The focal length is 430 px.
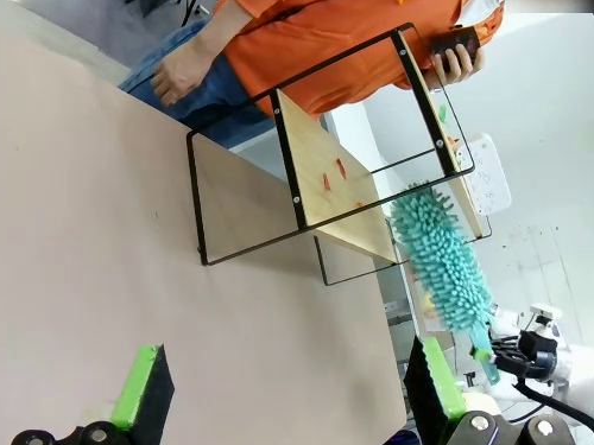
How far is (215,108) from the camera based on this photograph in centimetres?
76.6

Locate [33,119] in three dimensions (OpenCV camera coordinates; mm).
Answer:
(-270, -111, 378)

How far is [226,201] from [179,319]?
0.812ft

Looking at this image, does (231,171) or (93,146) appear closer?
(93,146)

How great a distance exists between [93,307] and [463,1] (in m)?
0.756

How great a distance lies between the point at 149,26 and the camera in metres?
2.077

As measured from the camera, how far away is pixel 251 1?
1.916 feet

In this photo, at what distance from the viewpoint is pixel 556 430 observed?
90 millimetres

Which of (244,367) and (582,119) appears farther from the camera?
(582,119)

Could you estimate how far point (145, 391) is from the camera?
0.109m

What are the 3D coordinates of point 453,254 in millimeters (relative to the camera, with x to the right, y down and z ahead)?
(252, 49, 659)

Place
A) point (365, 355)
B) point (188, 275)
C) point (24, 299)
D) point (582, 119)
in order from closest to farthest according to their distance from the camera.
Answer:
point (24, 299)
point (188, 275)
point (365, 355)
point (582, 119)

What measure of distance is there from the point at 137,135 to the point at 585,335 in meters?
3.359

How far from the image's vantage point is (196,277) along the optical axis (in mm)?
535

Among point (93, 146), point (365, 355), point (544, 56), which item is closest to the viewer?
point (93, 146)

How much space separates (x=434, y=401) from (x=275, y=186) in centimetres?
76.6

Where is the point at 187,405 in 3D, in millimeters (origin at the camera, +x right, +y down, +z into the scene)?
(-120, 199, 429)

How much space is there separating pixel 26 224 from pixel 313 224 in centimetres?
31.5

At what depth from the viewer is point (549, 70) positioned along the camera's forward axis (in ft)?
8.027

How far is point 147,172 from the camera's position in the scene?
1.714 ft

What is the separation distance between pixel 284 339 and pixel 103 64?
156.2cm

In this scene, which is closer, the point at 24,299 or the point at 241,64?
the point at 24,299

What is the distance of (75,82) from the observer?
45.0 cm
